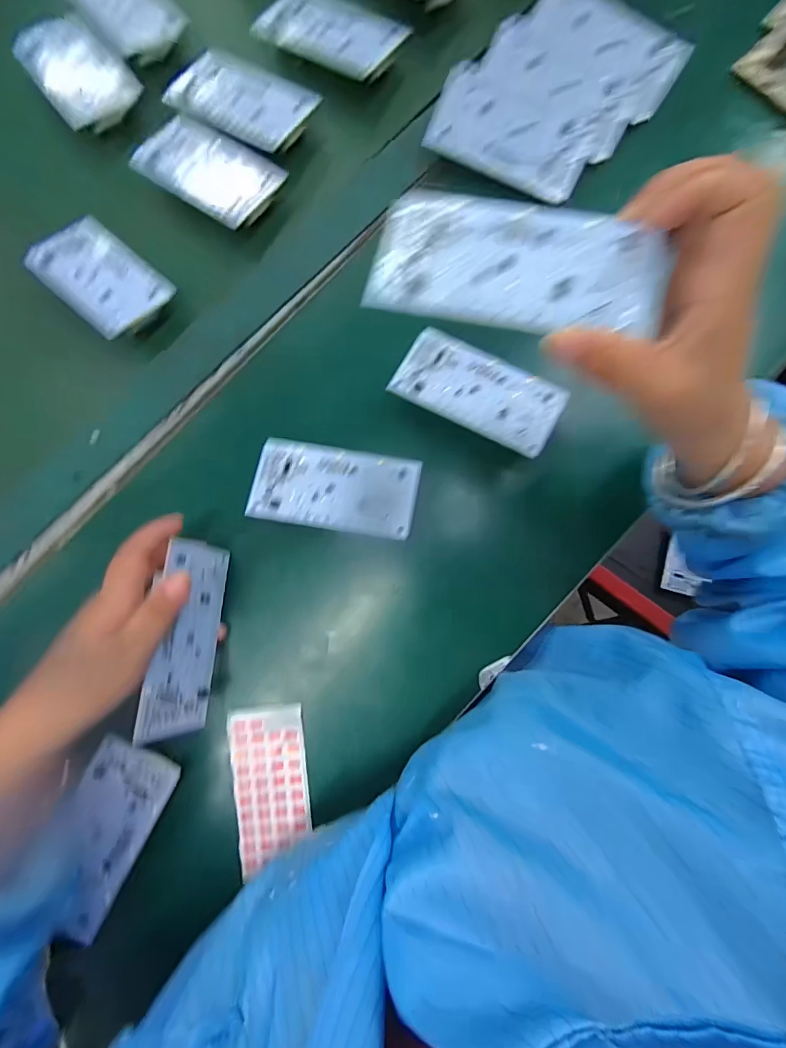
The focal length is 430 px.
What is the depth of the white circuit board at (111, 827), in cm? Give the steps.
Edges: (156, 752), (58, 936)
Actual span ≈ 13.5 cm
Span in the image = √((156 - 58)² + (936 - 752)²) = 208 px
Distance from the camera = focal length × actual span / span in the image = 430 × 13.5 / 208 = 27.9 cm
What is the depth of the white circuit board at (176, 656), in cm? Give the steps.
Edges: (199, 540), (164, 741)
Actual span ≈ 13.2 cm
Span in the image = √((199 - 164)² + (741 - 540)²) = 204 px
Distance from the camera = focal length × actual span / span in the image = 430 × 13.2 / 204 = 27.8 cm
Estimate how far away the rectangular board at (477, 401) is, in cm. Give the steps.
Edges: (404, 357), (554, 429)
Actual span ≈ 11.9 cm
Span in the image = √((554 - 404)² + (429 - 357)²) = 166 px
Distance from the camera = focal length × actual span / span in the image = 430 × 11.9 / 166 = 30.8 cm
